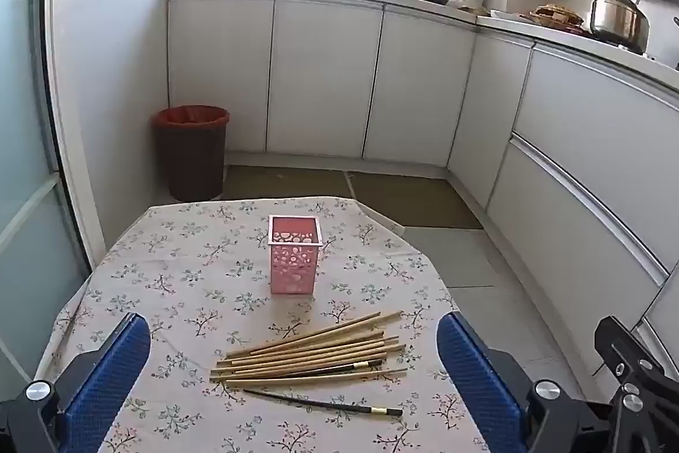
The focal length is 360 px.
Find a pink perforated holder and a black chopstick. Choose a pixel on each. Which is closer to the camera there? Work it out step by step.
Pink perforated holder: pixel (300, 269), depth ≈ 51.8 cm
Black chopstick: pixel (316, 404), depth ≈ 38.5 cm
Depths: 38.5 < 51.8
Answer: black chopstick
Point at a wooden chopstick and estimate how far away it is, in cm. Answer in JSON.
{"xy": [376, 373], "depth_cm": 42.7}
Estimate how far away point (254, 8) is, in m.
1.104
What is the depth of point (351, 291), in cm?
56.3
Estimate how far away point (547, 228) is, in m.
0.823
